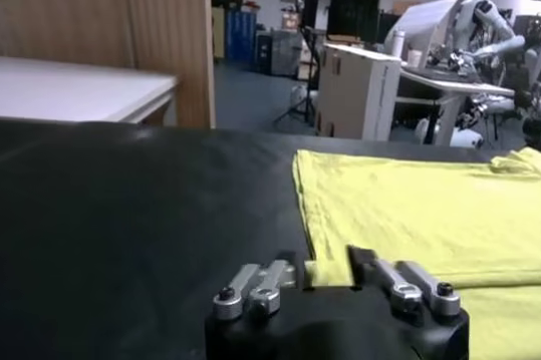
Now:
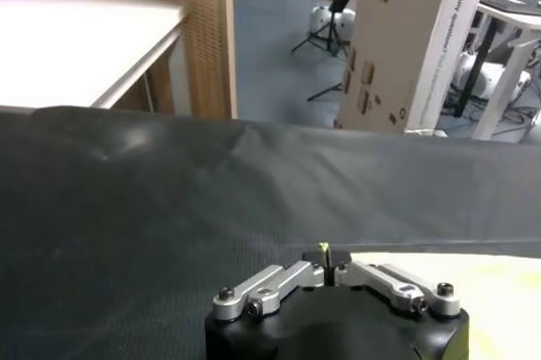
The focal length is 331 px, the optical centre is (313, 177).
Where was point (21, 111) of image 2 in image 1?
[71, 124]
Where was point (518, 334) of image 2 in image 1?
[340, 202]
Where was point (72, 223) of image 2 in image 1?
[107, 163]
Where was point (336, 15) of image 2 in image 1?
[312, 92]
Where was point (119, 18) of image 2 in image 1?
[129, 83]
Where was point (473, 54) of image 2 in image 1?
[428, 119]
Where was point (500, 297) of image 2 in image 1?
[337, 192]
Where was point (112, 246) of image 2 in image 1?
[129, 171]
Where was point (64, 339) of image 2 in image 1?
[107, 195]
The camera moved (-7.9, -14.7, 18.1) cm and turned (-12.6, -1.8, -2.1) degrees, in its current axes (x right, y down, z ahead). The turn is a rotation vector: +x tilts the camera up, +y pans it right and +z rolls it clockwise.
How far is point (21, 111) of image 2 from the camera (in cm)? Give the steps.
Match in image 1: (71, 124)
Lens distortion: small
Corrected for the turn = (71, 124) rotated by (12.6, 1.8, 2.1) degrees = (75, 38)
Disparity in y = 38 - 111 = -73 px
Pixels from centre = 38 - 177 = -139 px
Depth = (focal length × move down - pixels from centre × move ahead) / disparity = (331 × (-14.7) - (-139) × 18.1) / (-73) = (-4865.7 - (-2515.9)) / (-73) = -2349.8 / (-73) = 32.2 cm
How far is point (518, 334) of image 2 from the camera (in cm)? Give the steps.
Match in image 1: (340, 202)
Lens distortion: small
Corrected for the turn = (340, 202) rotated by (12.6, 1.8, 2.1) degrees = (351, 130)
Disparity in y = 130 - 334 = -204 px
Pixels from centre = 130 - 177 = -47 px
Depth = (focal length × move down - pixels from centre × move ahead) / disparity = (331 × (-14.7) - (-47) × 18.1) / (-204) = (-4865.7 - (-850.7)) / (-204) = -4015 / (-204) = 19.7 cm
